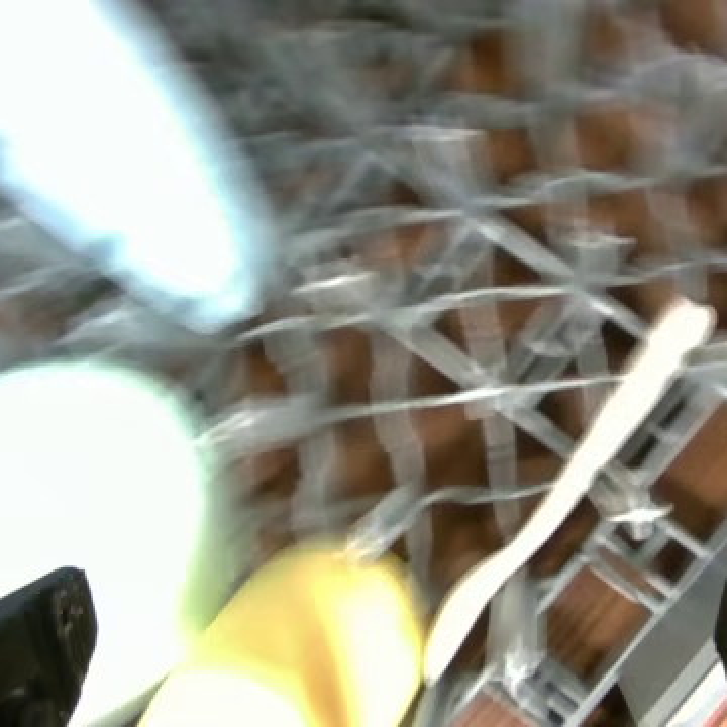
To grasp the white spoon near (574,485), the jaws have to slide right.
The axial distance from the jaws to the white spoon near (574,485) is 14.4 cm.
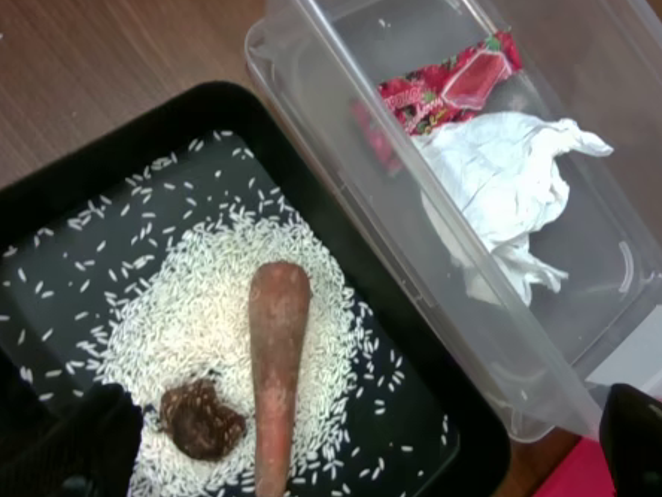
To grasp the brown scrap near (202,421), the jaws have to slide left.
The axial distance from the jaws to the red-and-white wrapper near (452,79) is 27.5 cm.
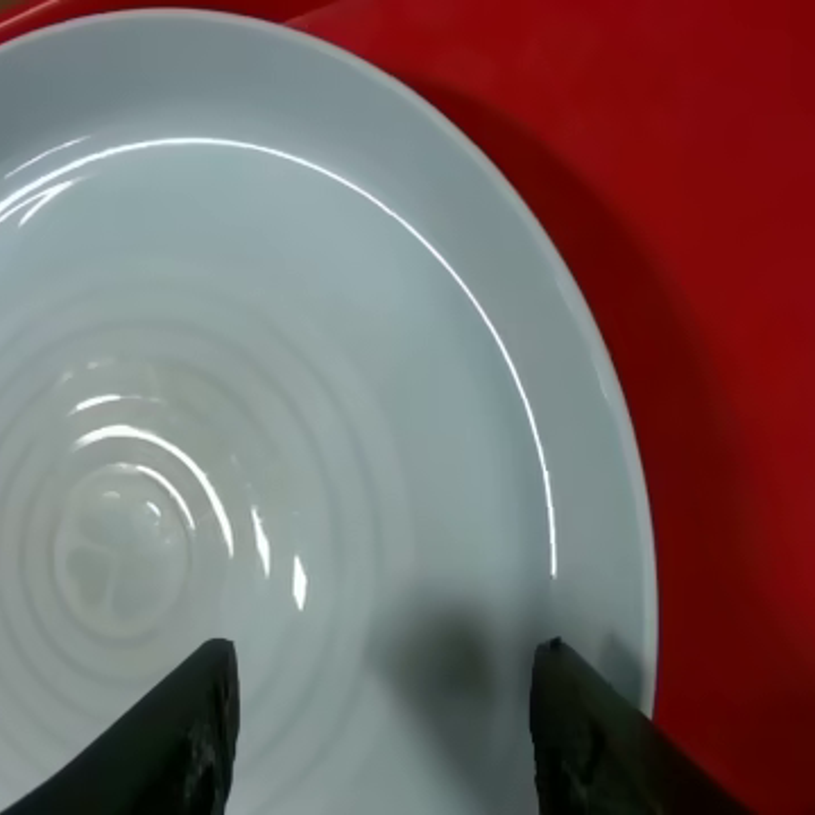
To grasp the pale blue plate near (121,453), the jaws have to slide left.
The axial distance from the jaws to the pale blue plate near (121,453) is 4.5 cm.
